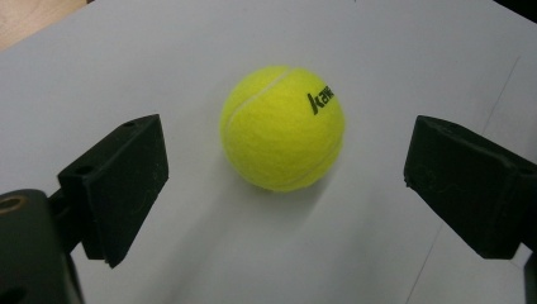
> What's the actual width across the ball (inches)? Leave out the unit.
2.4
